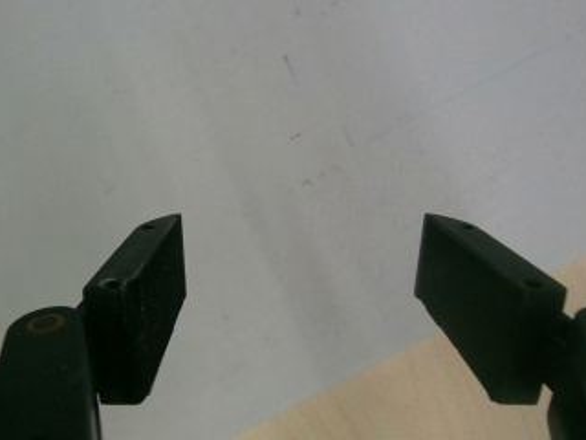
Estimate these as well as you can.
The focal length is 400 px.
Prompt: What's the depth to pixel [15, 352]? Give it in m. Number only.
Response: 0.057

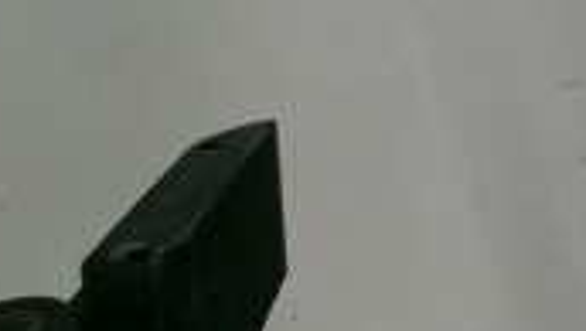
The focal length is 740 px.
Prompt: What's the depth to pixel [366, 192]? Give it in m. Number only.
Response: 0.263

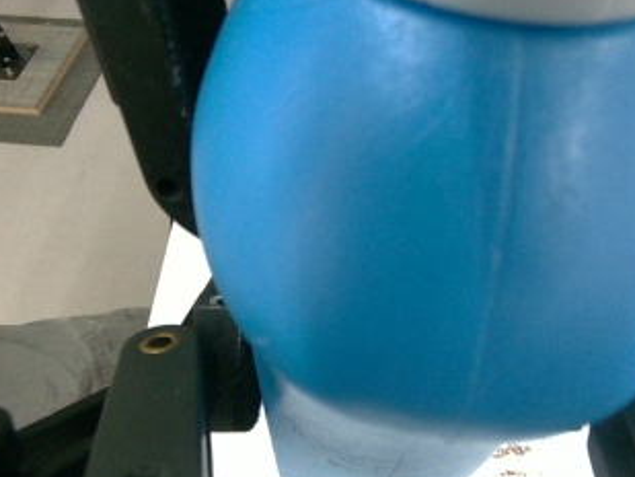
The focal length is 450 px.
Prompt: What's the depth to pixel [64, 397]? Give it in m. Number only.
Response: 0.372

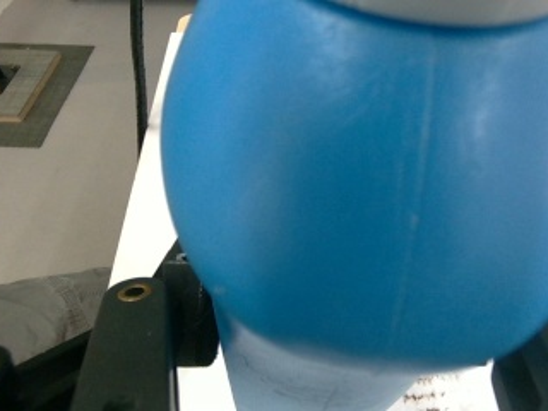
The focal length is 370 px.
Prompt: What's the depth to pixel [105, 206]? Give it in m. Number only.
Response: 1.166

